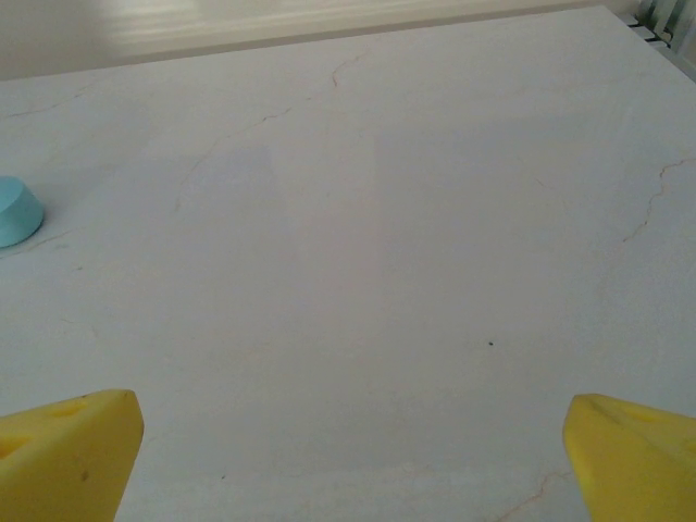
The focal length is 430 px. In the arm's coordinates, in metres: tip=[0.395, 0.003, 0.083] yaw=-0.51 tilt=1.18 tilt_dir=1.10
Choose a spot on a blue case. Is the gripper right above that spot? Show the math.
Blue case: pixel (16, 209)
Going straight down, the gripper lands at: (367, 491)
Gap right in the image ~ -0.191 m
Gap up in the image ~ 0.137 m
Image right, in the arm's axes = (cos(yaw), sin(yaw)) = (cos(-0.51), sin(-0.51)) = (0.873, -0.488)
Image up, in the arm's axes = (-sin(yaw), cos(yaw)) = (0.488, 0.873)
Move = gap right * image right + gap up * image up = -0.191 * (0.873, -0.488) + 0.137 * (0.488, 0.873) = (-0.100, 0.213) m
Goal = tip + move = (0.395, 0.003) + (-0.100, 0.213) = (0.295, 0.216) m
Distance to move = sqrt((-0.100)**2 + 0.213**2) = 0.235 m
Lined up (within 0.02 m)? 0.235 >= 0.02, so no
